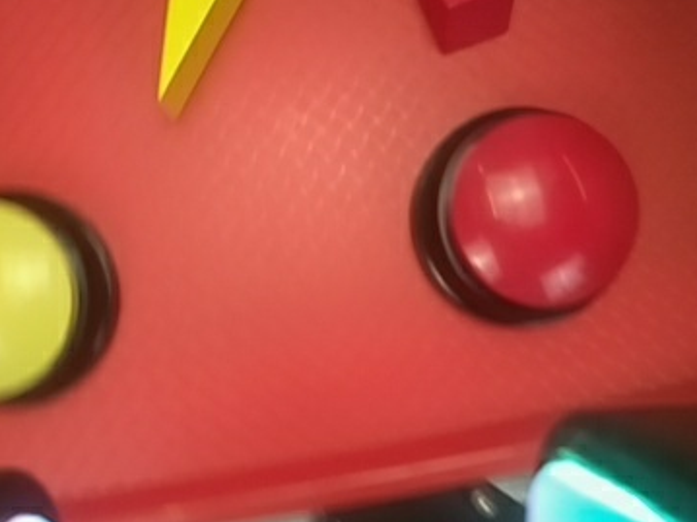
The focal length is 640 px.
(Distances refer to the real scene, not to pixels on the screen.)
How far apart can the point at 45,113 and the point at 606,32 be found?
23.8 cm

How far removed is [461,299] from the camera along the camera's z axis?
0.255 meters

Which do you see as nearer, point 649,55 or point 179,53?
point 179,53

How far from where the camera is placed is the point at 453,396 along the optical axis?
262 mm

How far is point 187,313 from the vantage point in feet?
0.837

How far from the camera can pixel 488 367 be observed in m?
0.264

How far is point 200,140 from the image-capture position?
26.0 cm

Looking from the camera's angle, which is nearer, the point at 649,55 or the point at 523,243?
the point at 523,243

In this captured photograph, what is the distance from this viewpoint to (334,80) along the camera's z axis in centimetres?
26.5

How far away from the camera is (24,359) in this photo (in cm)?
22.2

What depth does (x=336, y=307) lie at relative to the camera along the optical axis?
10.24 inches

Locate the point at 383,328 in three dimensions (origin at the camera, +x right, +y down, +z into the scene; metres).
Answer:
(0.014, 0.027, 0.261)

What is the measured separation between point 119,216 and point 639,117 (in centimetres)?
22.1

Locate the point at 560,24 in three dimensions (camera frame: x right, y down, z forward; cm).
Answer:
(9.0, -10.0, 27.5)

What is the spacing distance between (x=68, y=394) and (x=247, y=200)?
0.351ft

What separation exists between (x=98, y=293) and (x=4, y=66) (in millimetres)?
105

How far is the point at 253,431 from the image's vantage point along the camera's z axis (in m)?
0.255

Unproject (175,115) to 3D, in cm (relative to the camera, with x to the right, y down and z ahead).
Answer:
(-6.8, -5.8, 25.1)

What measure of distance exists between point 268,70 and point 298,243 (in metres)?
0.072

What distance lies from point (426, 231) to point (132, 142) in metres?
0.124
